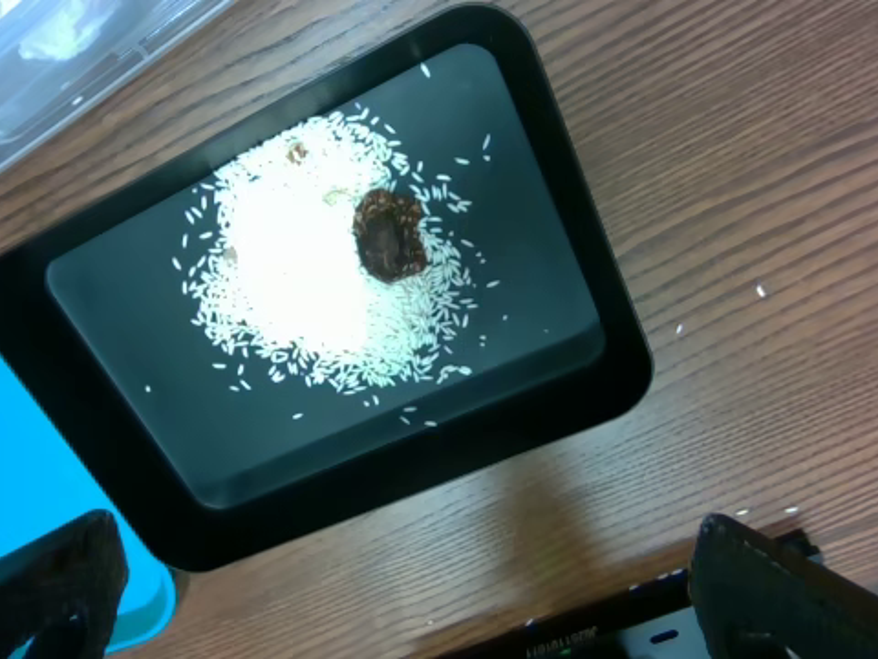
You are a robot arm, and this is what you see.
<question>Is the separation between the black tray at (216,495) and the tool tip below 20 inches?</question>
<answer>Yes.</answer>
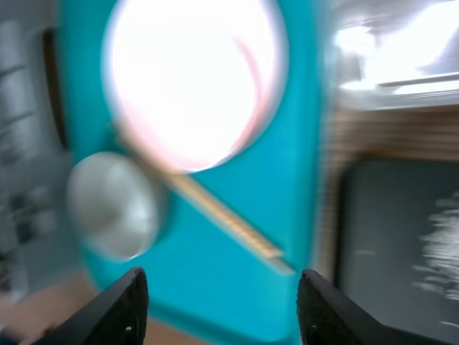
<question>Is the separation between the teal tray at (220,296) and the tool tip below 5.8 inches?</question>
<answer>No.</answer>
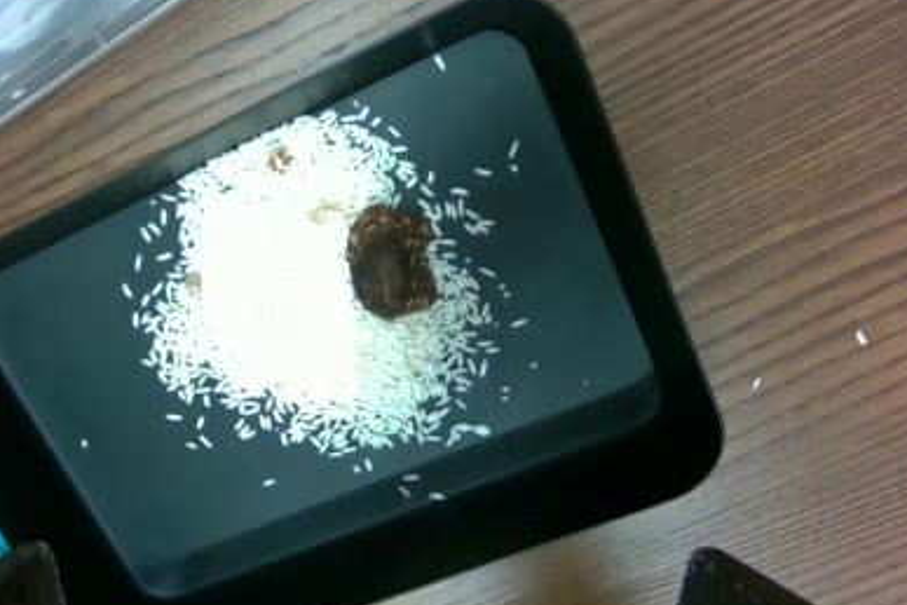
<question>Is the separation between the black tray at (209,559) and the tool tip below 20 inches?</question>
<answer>Yes.</answer>
